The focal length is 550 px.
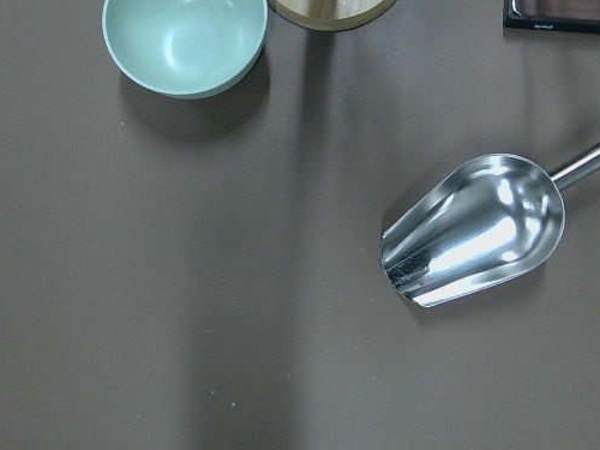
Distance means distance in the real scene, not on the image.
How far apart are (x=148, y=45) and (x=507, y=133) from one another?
322 mm

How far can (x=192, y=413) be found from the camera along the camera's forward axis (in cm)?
46.3

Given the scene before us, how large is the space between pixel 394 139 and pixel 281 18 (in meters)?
0.153

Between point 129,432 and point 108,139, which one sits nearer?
point 129,432

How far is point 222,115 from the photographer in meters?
0.497

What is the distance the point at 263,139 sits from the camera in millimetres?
490

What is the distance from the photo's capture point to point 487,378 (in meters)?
0.447

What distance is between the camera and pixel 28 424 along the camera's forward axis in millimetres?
473

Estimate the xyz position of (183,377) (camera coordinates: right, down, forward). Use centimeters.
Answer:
(-9.7, 12.6, 46.8)

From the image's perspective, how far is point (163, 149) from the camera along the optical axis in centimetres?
49.7

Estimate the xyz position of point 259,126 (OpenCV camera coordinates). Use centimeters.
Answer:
(-3.5, -8.7, 49.2)

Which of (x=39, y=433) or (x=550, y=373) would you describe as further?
(x=39, y=433)

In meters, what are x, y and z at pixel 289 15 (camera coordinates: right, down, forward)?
(-0.009, -0.189, 0.498)

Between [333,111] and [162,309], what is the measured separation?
225 mm

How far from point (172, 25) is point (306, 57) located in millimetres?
123

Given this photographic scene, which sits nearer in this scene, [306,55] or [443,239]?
[443,239]

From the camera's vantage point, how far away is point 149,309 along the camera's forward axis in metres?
0.478

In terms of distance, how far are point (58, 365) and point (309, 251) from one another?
0.756 ft

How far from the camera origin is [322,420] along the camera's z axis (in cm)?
45.4

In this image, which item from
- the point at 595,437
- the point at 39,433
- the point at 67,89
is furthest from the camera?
the point at 67,89

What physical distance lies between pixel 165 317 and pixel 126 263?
5.8 centimetres

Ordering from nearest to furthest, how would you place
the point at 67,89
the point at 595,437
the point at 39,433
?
the point at 595,437 < the point at 39,433 < the point at 67,89

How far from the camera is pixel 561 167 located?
42.7 cm
